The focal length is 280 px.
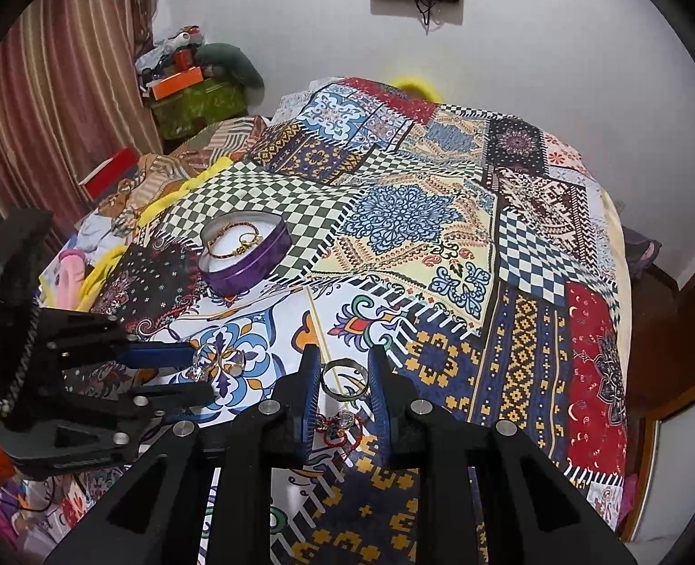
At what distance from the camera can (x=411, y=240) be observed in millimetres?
259

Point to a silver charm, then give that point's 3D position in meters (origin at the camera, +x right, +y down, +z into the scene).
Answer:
[203,360], at (-0.101, 0.055, 0.171)

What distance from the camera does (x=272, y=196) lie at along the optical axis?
0.36m

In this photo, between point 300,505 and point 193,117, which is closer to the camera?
point 300,505

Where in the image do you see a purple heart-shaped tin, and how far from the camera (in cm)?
(246, 253), 26.1 cm

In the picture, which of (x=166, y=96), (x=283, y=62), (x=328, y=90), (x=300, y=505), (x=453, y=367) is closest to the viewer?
(x=300, y=505)

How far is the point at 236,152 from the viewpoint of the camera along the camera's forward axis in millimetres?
831

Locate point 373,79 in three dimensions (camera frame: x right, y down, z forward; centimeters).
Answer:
(13.3, -99.1, 109.7)

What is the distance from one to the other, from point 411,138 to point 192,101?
128.0 cm

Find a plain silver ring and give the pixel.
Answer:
(344, 378)

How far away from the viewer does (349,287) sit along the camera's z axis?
0.697ft

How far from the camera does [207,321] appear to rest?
0.727ft

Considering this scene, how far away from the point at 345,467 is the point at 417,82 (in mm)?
1408

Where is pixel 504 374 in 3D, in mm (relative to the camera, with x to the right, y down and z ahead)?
(119, 69, 178)

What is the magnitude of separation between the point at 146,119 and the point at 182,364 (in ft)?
6.03

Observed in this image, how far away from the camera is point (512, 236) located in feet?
0.95

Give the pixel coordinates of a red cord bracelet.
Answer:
(337, 427)

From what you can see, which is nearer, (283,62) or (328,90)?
(328,90)

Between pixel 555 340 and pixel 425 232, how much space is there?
164mm

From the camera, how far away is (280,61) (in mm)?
1155

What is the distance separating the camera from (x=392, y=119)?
1.738 feet
